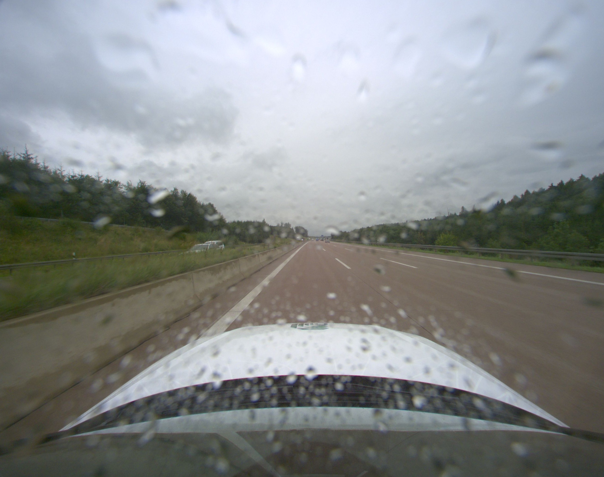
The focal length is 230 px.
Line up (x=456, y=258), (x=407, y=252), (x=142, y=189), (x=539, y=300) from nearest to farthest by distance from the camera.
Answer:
(x=539, y=300), (x=456, y=258), (x=407, y=252), (x=142, y=189)

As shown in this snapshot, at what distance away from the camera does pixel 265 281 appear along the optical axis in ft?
27.3

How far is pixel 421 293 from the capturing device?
6.28 m

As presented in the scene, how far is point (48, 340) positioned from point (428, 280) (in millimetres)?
9053

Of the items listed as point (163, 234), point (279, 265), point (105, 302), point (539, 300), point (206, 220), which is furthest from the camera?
point (206, 220)

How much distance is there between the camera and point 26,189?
109 ft

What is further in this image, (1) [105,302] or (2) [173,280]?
(2) [173,280]

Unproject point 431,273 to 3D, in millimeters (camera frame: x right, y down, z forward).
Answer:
(5436, 1548, 9815)

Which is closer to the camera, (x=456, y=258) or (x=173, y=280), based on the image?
(x=173, y=280)

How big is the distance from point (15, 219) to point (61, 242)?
4045mm

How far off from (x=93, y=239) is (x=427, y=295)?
4053 centimetres

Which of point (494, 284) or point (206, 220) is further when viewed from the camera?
point (206, 220)

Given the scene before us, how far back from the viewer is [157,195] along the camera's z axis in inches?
2260

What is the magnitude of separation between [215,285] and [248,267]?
11.5 ft

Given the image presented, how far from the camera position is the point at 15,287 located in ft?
10.5

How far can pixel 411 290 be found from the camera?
6.55 meters

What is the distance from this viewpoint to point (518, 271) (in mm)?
9969

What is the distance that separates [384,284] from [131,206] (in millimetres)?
62557

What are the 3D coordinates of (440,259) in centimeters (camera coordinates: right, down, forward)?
(962, 155, 1613)

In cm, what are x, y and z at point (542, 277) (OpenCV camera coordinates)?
(892, 149, 853)

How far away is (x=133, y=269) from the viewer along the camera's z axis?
12.7 ft

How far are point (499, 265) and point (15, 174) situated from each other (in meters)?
57.0

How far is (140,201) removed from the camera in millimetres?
53678
